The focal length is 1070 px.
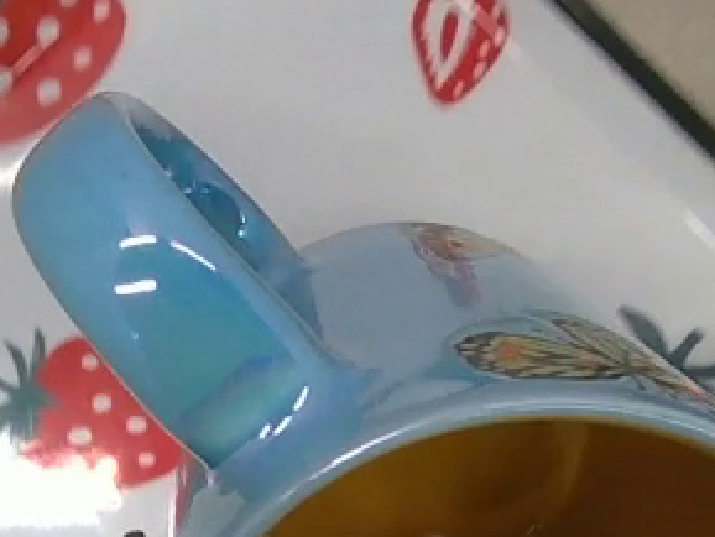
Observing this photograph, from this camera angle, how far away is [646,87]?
34.6 cm

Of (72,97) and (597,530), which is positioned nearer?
(597,530)

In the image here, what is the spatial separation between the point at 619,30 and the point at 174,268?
274 mm

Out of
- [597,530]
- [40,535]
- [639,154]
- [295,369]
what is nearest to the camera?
[295,369]

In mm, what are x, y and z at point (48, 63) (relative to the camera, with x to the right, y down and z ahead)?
(-97, -64, 331)

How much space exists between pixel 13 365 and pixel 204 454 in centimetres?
21.9

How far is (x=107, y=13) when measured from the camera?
335 millimetres

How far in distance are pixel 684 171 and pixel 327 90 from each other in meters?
0.114

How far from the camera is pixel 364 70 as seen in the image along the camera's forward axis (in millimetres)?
342

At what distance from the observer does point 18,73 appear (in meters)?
0.329

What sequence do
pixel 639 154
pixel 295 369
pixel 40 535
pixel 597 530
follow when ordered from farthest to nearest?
1. pixel 639 154
2. pixel 40 535
3. pixel 597 530
4. pixel 295 369

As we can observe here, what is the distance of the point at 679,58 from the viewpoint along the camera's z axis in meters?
0.358

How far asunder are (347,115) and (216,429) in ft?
0.766

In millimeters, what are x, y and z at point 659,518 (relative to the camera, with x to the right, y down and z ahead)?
(45, 38, 163)

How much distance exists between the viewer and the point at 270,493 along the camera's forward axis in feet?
0.344

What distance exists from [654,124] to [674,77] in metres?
0.021

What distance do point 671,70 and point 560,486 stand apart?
0.205 meters

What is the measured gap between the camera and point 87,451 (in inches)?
12.47

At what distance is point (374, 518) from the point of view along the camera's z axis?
0.642 ft

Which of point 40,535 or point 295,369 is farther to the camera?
point 40,535

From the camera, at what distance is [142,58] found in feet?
1.099

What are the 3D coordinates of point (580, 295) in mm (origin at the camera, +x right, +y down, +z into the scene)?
(69, 9, 343)

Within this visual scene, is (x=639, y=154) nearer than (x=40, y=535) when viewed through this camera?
No
